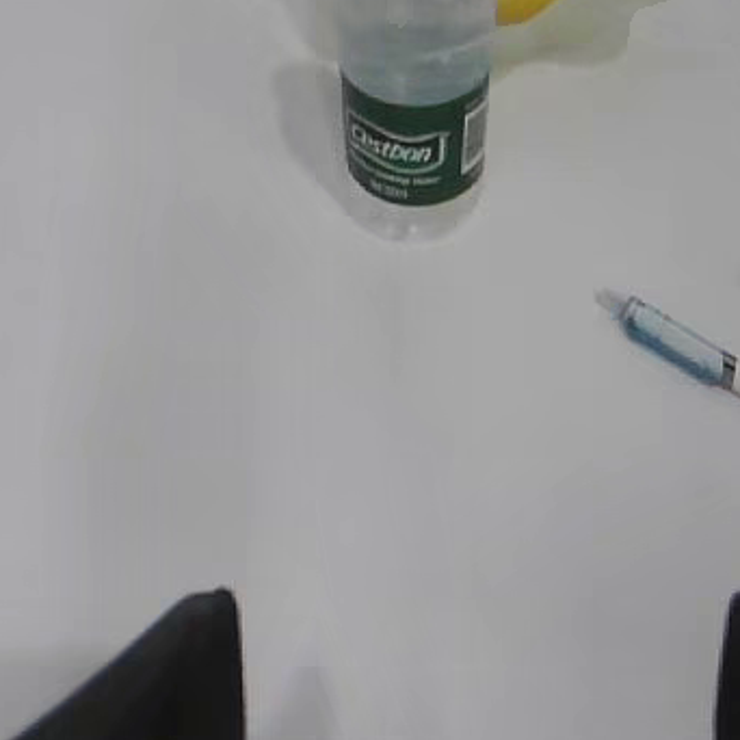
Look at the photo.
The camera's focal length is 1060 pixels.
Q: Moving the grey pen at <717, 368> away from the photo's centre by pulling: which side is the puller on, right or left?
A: right
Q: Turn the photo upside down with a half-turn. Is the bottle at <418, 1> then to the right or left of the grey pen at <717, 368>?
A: right
